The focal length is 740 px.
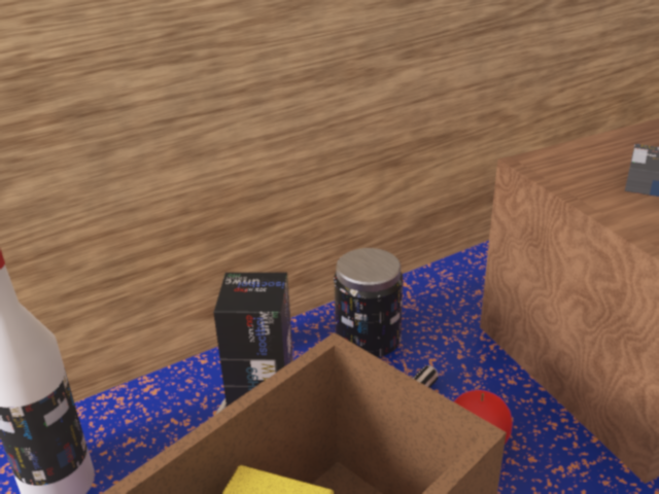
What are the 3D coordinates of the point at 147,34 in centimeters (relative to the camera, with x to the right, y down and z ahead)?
(-25.3, -29.6, 103.0)

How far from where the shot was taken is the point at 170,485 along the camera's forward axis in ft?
2.031

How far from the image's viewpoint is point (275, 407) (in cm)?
69.1

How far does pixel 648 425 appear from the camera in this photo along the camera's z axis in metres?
0.757

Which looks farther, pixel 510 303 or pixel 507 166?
pixel 510 303

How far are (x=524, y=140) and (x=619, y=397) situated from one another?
867 mm

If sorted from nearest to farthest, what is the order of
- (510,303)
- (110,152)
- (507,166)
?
(507,166) < (510,303) < (110,152)

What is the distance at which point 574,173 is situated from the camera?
0.841m

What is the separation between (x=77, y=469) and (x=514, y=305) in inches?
21.28

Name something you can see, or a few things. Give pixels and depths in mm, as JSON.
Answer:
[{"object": "jar", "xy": [369, 300], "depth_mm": 905}]

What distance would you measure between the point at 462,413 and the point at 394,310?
0.966 feet

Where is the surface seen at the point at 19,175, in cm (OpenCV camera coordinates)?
(-43.0, -9.9, 102.3)

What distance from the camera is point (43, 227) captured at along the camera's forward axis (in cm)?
107.7

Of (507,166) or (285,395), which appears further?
(507,166)

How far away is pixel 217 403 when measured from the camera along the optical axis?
2.956 feet

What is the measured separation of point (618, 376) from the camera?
78.0cm

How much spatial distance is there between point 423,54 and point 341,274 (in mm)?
564

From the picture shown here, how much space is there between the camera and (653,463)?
0.770 meters
